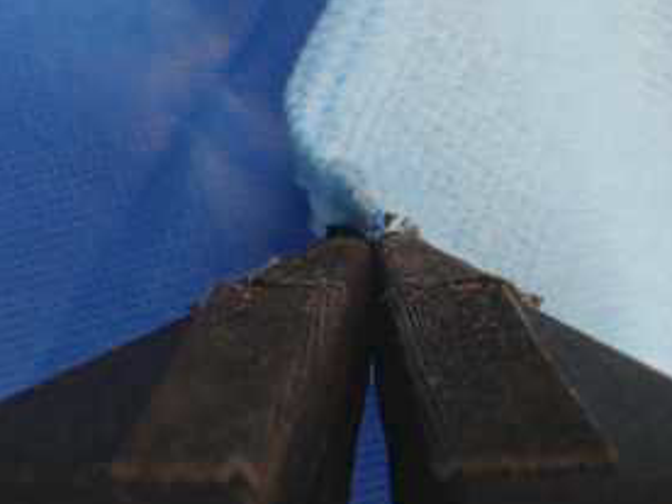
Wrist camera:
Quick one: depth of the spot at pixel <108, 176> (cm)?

19.2cm.

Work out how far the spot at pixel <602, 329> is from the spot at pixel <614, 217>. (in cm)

1.4cm.

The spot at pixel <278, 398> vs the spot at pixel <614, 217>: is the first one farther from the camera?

No.

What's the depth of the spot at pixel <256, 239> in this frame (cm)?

18.9cm.

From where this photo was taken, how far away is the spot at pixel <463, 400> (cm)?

10.9cm.

